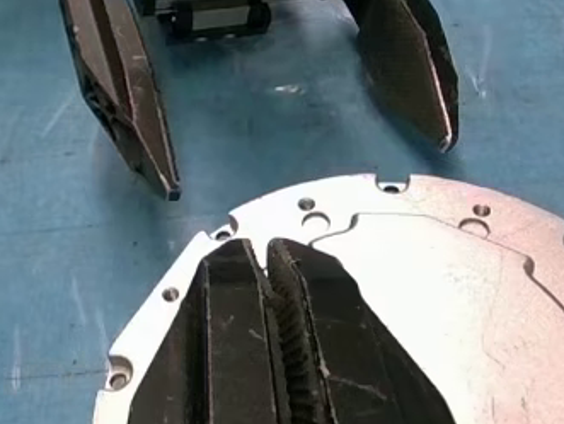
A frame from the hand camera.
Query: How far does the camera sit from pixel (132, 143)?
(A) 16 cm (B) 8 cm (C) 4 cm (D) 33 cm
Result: (A) 16 cm
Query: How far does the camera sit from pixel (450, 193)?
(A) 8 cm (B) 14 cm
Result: (B) 14 cm
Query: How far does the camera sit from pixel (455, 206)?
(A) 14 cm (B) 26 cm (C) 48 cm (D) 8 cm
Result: (A) 14 cm
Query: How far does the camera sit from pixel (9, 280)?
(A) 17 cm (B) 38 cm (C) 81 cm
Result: (A) 17 cm
